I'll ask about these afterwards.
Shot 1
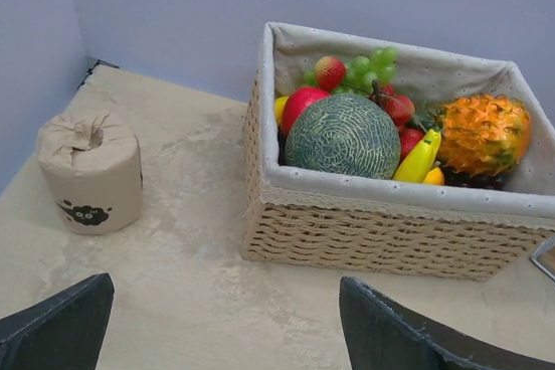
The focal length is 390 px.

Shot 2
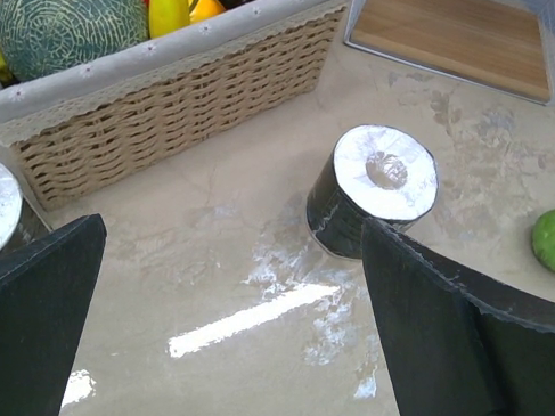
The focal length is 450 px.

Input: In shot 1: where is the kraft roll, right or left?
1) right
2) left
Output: 2
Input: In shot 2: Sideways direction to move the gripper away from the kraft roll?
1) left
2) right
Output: 1
